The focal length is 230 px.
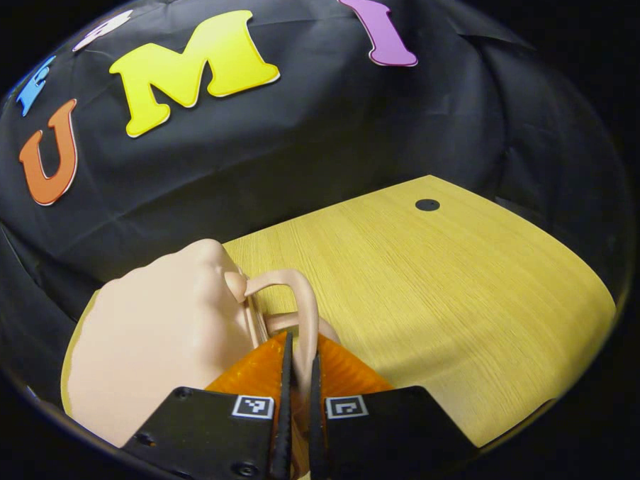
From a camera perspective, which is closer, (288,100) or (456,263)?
(456,263)

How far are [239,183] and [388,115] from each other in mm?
390

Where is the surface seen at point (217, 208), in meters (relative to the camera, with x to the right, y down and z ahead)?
(-0.226, -0.081, 0.460)

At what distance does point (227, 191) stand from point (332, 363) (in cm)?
44.2

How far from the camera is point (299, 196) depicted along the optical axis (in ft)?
1.660

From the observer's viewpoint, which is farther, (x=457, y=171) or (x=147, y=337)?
(x=457, y=171)

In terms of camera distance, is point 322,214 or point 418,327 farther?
point 322,214

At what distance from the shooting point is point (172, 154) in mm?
361

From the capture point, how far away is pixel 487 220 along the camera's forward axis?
1.104 ft

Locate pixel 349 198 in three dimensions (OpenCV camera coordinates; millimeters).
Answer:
(75, -116, 551)

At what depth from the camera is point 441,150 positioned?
52.0 cm

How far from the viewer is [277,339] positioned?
0.130 meters

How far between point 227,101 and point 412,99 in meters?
0.441

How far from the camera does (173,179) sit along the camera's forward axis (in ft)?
1.280

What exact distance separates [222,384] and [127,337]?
102mm

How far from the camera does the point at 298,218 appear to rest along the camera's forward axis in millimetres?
509

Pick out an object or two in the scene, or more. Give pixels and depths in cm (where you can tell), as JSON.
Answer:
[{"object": "rounded suitcase", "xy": [158, 345]}, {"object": "wooden table", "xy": [456, 296], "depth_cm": 23.6}]

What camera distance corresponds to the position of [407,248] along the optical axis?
1.093ft
